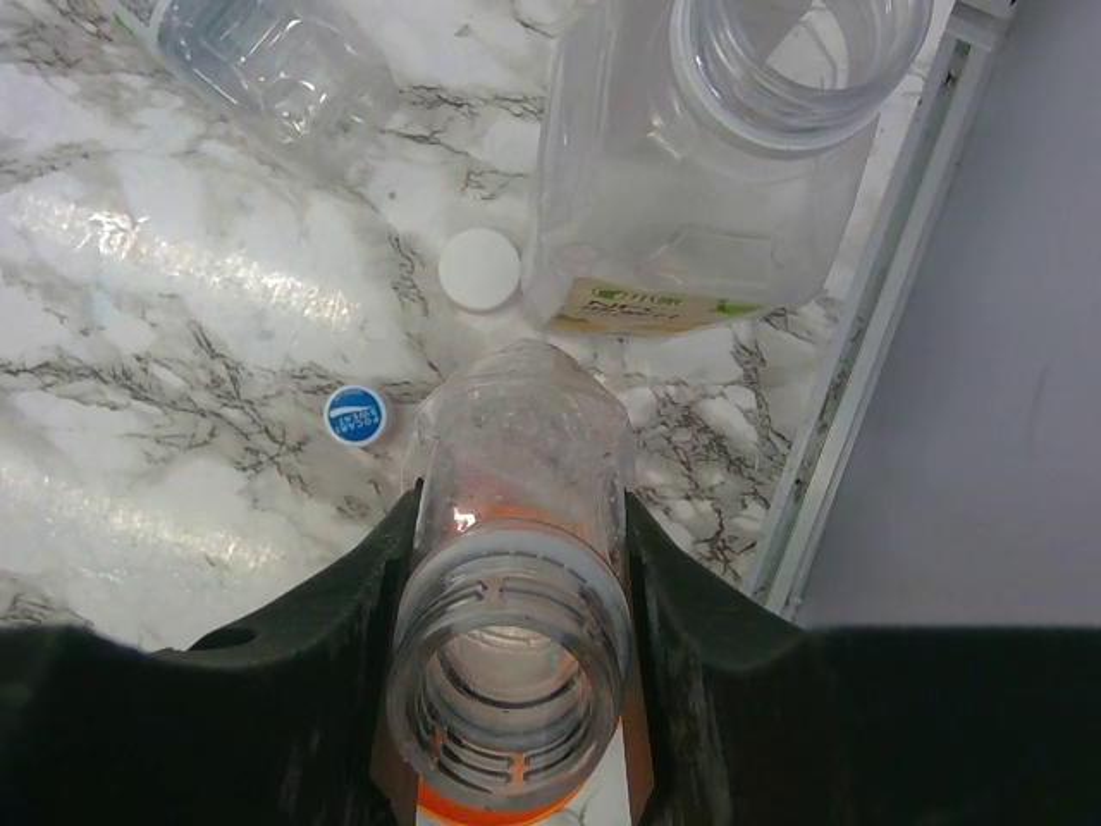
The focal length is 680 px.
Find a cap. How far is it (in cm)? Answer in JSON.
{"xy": [356, 412], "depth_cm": 31.0}
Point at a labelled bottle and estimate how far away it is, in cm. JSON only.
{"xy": [288, 67], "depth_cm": 31.0}
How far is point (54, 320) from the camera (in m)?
0.314
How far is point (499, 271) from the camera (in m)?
0.314
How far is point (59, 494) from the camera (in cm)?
31.8
